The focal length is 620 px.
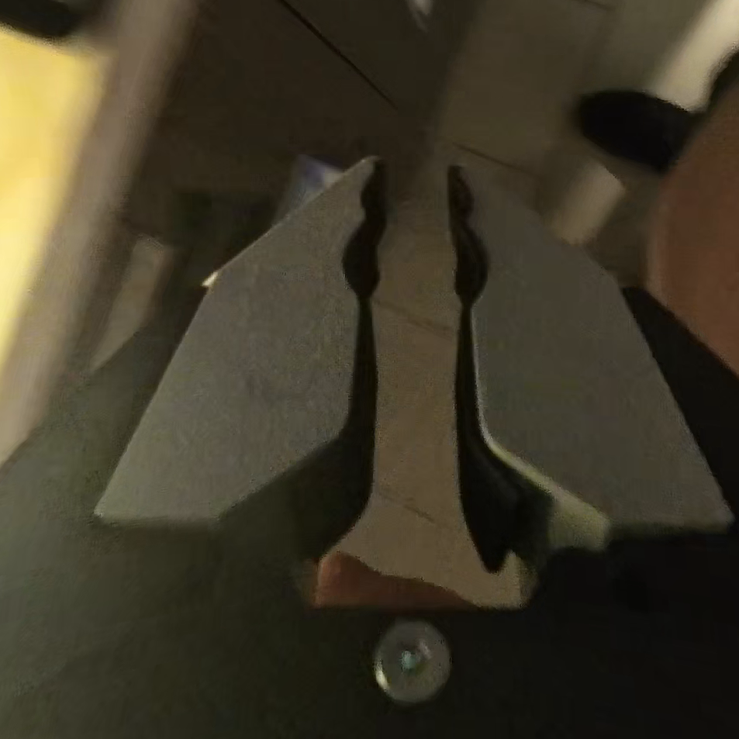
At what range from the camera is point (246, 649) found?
58mm

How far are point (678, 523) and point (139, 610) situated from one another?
53 millimetres

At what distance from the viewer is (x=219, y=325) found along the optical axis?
9.1 cm

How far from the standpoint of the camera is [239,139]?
1.247ft

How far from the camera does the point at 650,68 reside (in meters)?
0.897

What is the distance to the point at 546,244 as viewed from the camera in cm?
10.0

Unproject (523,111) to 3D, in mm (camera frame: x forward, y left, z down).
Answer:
(961, -259, -436)

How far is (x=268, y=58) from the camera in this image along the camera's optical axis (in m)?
0.362

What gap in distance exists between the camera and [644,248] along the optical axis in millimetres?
967

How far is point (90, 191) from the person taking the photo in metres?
0.263

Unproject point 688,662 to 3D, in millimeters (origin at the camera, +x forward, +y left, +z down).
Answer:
(55, -26, 22)

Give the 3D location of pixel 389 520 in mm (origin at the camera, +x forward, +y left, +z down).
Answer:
(1185, -43, 242)

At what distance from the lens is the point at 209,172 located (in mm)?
366
